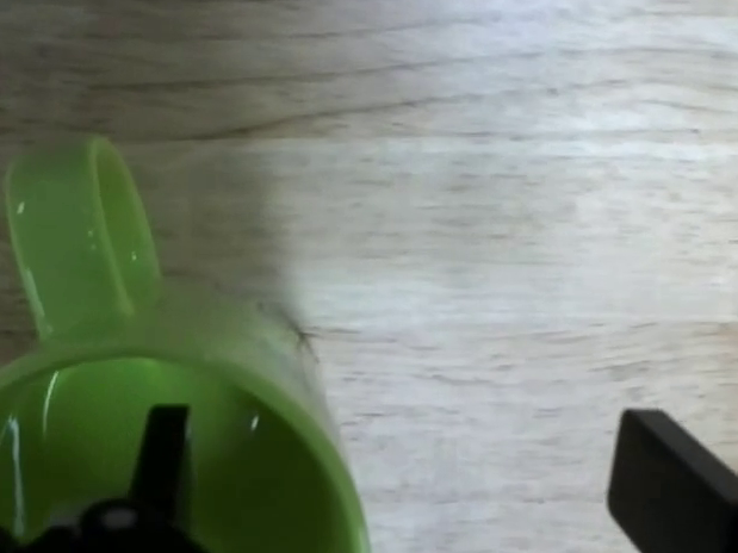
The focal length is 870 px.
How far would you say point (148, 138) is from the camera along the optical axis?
229 millimetres

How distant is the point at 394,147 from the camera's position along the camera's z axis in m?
0.24

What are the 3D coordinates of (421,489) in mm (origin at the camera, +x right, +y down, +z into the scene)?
(15, 61, 250)

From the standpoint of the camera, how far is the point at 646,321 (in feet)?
0.82

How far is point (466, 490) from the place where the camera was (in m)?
0.25

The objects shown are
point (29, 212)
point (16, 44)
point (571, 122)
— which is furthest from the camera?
point (571, 122)

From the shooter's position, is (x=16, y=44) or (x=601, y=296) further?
(x=601, y=296)

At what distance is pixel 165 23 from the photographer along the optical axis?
225 millimetres

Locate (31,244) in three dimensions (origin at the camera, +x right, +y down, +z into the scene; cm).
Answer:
(-6.3, -0.6, 15.7)

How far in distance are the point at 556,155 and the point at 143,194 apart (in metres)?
0.11

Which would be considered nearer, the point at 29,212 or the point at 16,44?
the point at 29,212

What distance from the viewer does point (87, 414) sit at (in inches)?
8.75

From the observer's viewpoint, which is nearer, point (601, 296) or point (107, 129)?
point (107, 129)

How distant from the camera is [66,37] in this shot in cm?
22.3

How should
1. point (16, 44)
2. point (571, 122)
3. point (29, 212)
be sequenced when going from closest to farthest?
point (29, 212) → point (16, 44) → point (571, 122)

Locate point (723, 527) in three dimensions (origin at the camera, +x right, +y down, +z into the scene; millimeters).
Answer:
(51, 37, 134)

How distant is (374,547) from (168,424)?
0.12 m

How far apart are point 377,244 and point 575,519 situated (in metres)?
0.10

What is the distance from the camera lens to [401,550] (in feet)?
0.83

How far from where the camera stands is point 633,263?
249 mm

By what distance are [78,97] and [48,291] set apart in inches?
3.34

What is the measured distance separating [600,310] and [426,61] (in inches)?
3.23
